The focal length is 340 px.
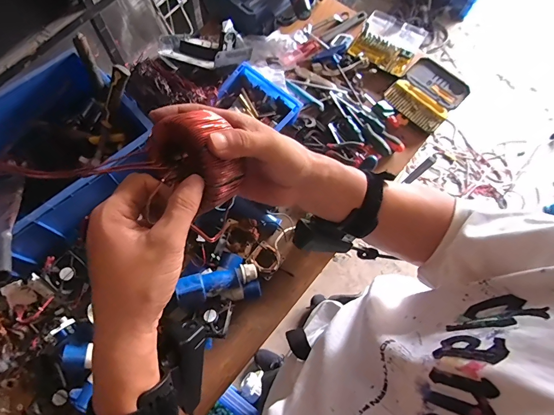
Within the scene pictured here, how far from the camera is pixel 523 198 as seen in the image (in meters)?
1.855

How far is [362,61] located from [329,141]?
322mm

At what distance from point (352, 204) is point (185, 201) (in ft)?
0.588

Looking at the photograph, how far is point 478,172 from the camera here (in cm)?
194.8

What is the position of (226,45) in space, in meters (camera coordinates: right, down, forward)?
(-0.147, -0.465, 0.972)

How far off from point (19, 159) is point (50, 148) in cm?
8.2

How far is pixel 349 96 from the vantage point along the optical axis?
1.077 metres

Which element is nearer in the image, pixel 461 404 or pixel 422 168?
pixel 461 404

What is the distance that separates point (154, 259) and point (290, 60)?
1.019 m

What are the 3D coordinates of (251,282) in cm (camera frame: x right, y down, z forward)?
(-6.2, 17.9, 81.3)

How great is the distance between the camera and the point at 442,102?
1099 millimetres

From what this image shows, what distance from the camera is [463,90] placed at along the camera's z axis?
3.639 ft

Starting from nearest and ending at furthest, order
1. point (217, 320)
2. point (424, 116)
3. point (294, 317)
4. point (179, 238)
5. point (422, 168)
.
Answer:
point (179, 238), point (422, 168), point (217, 320), point (424, 116), point (294, 317)

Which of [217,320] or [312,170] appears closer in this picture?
[312,170]

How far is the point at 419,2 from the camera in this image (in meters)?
2.380

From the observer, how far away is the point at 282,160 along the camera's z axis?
0.285m

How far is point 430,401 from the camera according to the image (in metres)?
0.265

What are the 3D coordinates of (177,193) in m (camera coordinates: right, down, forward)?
(-0.071, -0.010, 0.237)

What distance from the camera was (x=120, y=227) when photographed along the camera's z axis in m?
0.223

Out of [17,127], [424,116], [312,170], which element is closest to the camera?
[312,170]

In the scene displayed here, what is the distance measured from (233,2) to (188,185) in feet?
3.414

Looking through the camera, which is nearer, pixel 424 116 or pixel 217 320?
pixel 217 320

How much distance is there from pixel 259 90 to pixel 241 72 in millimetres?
72
